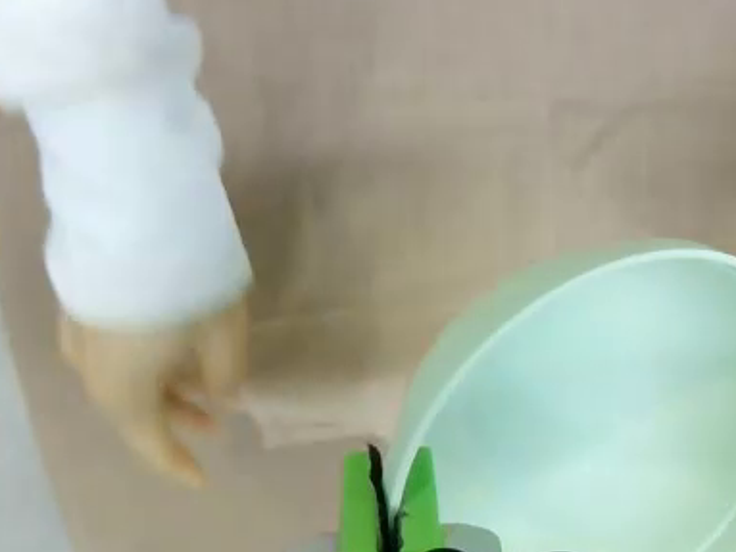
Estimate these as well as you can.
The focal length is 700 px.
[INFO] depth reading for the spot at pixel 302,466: 40.4 cm
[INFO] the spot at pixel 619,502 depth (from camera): 18.1 cm
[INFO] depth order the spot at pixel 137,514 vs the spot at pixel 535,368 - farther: the spot at pixel 137,514
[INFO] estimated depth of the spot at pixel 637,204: 37.8 cm
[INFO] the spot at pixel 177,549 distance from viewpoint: 39.9 cm
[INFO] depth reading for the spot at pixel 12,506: 37.0 cm
